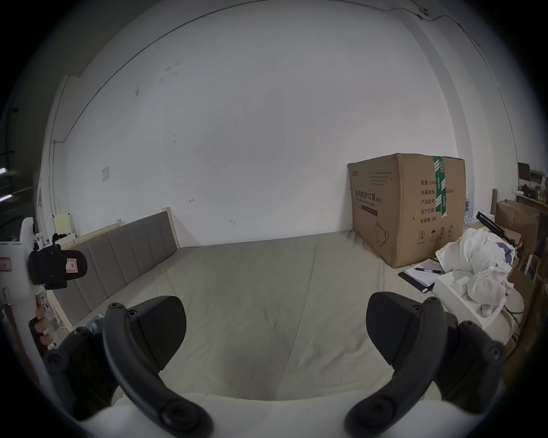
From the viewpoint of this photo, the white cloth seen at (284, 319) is 45.2 cm away.
